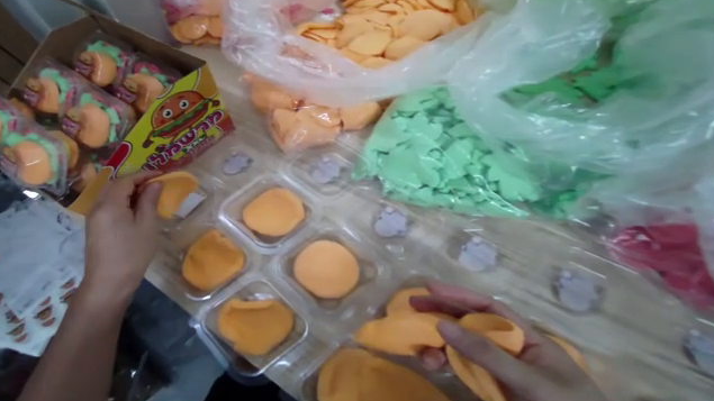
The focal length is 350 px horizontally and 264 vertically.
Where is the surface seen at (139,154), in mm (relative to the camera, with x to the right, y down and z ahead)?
(-211, -56, 307)

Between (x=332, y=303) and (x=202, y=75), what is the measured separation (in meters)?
0.306

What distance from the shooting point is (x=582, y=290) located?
1.289ft

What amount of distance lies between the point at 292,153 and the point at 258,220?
10.3cm

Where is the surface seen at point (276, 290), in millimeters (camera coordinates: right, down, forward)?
(-75, 107, 341)

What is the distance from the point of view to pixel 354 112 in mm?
415

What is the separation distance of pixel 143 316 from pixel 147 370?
15.2cm

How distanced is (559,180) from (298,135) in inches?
9.65

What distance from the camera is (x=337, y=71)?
326mm

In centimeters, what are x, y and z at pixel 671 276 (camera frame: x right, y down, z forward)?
(26.0, 7.9, 40.1)

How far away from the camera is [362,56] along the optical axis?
1.390 ft

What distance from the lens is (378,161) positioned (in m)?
0.401

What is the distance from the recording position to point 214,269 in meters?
0.346

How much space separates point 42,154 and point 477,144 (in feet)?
1.352

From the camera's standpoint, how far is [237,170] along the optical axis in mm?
404

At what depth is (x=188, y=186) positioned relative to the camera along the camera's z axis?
12.97 inches

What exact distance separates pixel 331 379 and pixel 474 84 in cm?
35.1

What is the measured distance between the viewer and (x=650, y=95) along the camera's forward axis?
1.211 feet
